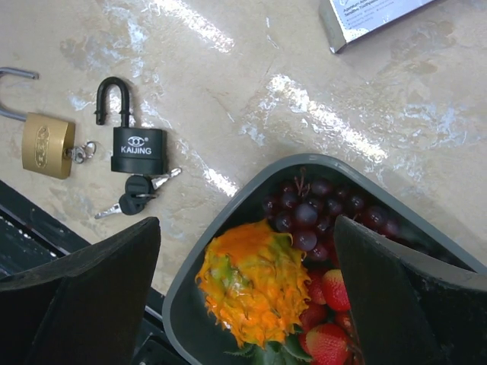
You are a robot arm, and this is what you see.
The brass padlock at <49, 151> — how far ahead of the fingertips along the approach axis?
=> ~0.160 m.
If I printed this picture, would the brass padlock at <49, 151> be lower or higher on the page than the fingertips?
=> Higher.
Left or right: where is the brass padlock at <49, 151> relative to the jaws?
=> Left.
